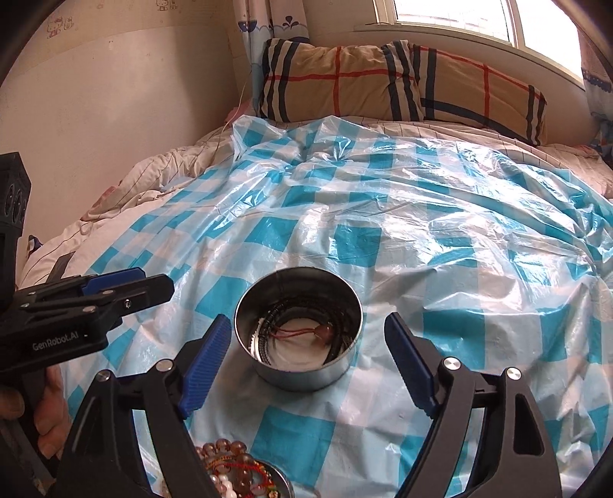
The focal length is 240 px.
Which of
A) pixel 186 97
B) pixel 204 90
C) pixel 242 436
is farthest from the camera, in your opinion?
pixel 204 90

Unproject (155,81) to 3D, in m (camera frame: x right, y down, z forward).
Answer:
(-0.601, -0.693, 0.583)

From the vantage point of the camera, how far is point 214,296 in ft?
0.777

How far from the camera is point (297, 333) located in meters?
0.201

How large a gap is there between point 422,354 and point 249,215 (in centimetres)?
32.4

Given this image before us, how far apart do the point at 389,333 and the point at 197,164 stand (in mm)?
733

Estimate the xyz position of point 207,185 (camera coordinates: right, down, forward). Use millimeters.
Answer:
(-226, -163, 484)

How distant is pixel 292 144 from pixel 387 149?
278 mm

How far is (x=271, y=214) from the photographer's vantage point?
1.097ft

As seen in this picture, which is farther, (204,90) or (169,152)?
(204,90)

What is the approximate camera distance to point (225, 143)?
689 mm

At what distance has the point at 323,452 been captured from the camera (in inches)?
4.77

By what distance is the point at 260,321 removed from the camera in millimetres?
203

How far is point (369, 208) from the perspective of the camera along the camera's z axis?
303 millimetres

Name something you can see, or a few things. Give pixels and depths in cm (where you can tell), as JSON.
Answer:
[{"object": "round metal tin", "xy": [299, 368]}, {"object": "metal lid", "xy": [286, 481]}, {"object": "plaid pillow", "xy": [383, 81], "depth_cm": 61.1}, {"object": "blue-checked plastic sheet", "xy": [441, 238], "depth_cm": 24.0}, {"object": "brown bead", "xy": [324, 332], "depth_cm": 19.1}]

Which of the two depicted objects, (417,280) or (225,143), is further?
(225,143)

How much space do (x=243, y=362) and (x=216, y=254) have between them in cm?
15.0

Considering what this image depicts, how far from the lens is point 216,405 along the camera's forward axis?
6.06 inches
